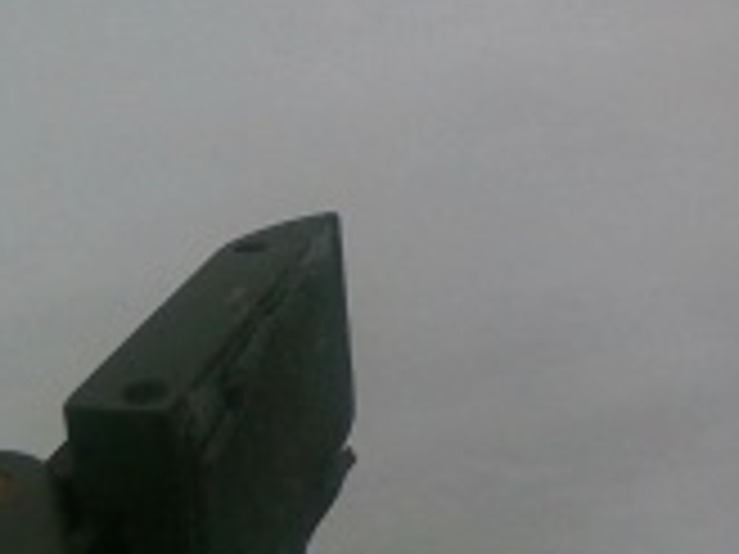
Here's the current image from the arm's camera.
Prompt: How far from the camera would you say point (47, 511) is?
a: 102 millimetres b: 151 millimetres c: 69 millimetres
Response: c: 69 millimetres

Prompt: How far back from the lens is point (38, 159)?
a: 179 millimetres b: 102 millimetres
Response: a: 179 millimetres

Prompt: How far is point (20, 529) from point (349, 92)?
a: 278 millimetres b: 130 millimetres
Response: b: 130 millimetres

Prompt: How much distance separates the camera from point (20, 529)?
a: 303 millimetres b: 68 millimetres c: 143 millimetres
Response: b: 68 millimetres

